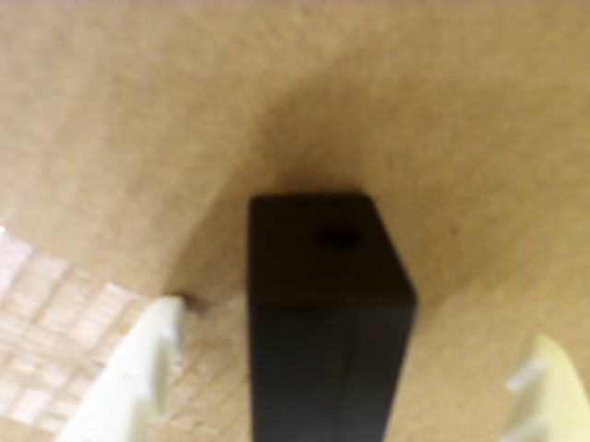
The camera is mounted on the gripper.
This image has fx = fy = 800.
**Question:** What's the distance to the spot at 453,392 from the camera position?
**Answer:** roughly 102 mm

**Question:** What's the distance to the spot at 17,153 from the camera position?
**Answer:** roughly 70 mm

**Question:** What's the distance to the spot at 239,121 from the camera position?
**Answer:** roughly 70 mm

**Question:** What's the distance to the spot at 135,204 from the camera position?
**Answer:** roughly 74 mm

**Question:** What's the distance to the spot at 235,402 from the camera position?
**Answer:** roughly 100 mm

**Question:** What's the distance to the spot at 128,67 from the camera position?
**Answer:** roughly 66 mm

